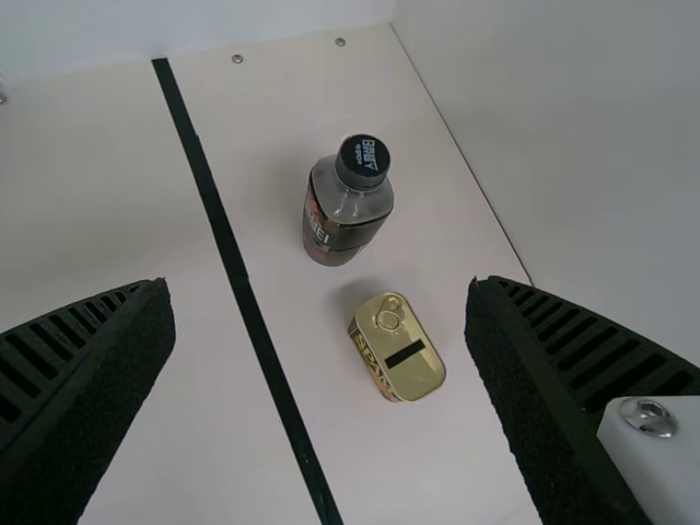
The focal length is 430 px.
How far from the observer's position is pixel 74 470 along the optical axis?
0.07 metres

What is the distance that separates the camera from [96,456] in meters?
0.08

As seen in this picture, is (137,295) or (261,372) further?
(261,372)

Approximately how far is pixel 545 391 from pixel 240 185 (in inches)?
17.35

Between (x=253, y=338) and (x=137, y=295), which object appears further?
(x=253, y=338)

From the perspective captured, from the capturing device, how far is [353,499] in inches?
15.20

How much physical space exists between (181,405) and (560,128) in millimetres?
439

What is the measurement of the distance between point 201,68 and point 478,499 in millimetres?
561

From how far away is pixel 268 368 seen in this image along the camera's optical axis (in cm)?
41.1

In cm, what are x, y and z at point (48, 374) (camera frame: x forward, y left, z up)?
(7.8, 5.5, -2.1)

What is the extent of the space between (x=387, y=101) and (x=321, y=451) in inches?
16.60

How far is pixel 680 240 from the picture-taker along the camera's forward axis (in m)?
0.34

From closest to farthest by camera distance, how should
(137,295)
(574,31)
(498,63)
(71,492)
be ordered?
(71,492), (137,295), (574,31), (498,63)

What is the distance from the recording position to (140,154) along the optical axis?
461mm

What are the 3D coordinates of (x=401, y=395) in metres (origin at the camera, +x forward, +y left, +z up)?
(0.380, -0.045, -0.118)

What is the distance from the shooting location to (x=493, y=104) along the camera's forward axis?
47.9 cm

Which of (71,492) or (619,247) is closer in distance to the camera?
(71,492)

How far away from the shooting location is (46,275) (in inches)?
15.74

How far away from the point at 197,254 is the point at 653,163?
417mm

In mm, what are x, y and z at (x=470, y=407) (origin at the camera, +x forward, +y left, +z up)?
(437, -123, -149)

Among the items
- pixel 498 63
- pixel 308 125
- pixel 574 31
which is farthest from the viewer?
pixel 308 125

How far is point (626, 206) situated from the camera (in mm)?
376

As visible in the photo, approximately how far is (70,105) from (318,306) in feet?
1.15
